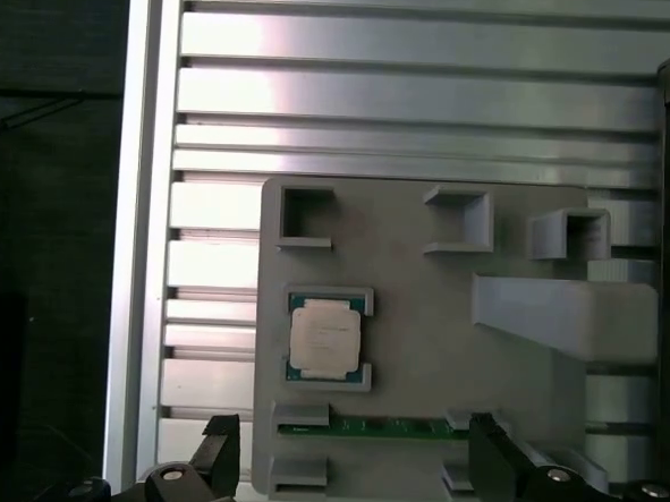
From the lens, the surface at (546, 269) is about 299 millimetres away.
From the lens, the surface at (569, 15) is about 312 millimetres away.
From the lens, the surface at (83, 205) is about 1153 millimetres away.
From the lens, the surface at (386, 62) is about 309 millimetres away.
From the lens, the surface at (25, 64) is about 1173 millimetres away.
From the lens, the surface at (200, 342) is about 301 millimetres away.
